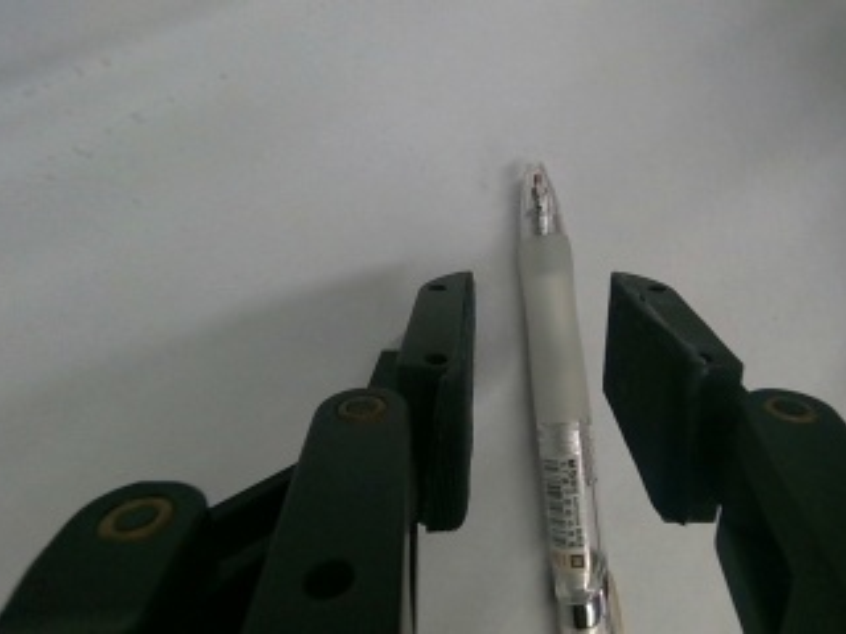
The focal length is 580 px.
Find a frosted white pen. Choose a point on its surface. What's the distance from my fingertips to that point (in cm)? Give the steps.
Where the fingertips would meet: at (553, 327), depth ≈ 11.2 cm
Frosted white pen: at (559, 384), depth ≈ 12.2 cm
Ahead = object depth − fingertip depth = 12.2 − 11.2 = 1.0 cm
Right of the fingertips ≈ 0.2 cm
Down from the fingertips ≈ 1.2 cm
Straight-line distance = √(ahead² + right² + down²) = √(1.0² + 0.2² + 1.2²) = 1.6 cm
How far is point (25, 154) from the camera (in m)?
0.085
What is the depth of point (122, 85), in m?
0.092
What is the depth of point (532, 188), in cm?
12.4
